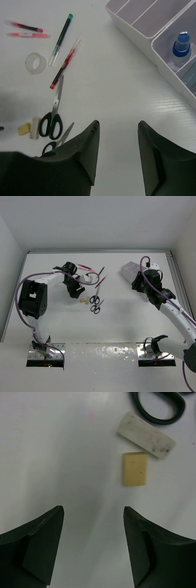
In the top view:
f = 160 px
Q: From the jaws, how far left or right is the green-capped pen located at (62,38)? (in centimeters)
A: 14.3 centimeters left
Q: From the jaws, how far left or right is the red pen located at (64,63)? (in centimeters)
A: 13.3 centimeters left
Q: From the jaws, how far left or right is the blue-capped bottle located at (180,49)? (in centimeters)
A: 8.3 centimeters right
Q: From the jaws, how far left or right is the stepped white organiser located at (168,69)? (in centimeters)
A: 6.8 centimeters right
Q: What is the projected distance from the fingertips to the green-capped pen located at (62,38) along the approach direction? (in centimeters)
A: 30.2 centimeters
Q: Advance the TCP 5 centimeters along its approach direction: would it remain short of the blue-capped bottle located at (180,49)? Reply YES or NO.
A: YES
